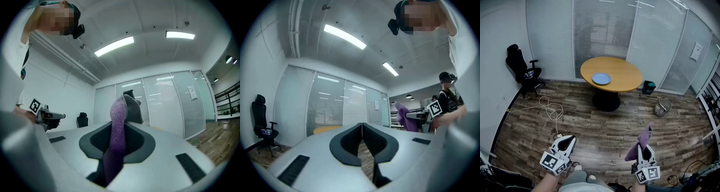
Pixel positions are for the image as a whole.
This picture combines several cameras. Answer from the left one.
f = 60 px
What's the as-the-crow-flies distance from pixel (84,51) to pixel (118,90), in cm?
225.1 cm.
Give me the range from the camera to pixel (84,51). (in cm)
182.0 cm.
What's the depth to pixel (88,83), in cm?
256.9 cm.
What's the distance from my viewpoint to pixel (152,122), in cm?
142.6 cm.
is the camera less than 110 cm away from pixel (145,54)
No.
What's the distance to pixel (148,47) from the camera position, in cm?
182.1 cm.
